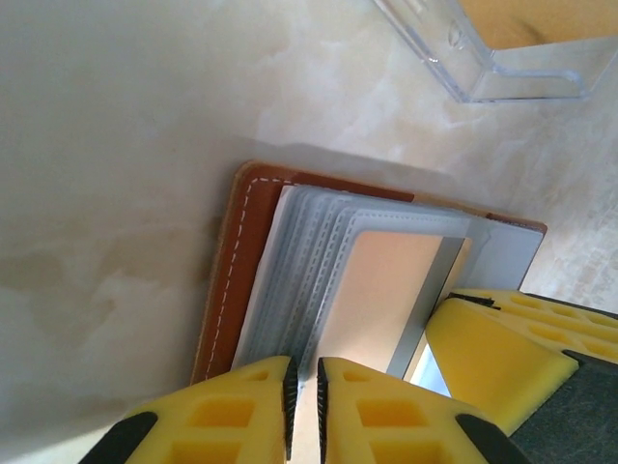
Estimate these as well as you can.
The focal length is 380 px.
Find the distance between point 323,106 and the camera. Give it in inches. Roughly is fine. 3
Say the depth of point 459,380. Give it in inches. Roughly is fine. 4
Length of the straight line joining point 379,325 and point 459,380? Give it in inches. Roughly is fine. 1
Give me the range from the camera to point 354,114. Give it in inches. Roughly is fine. 4
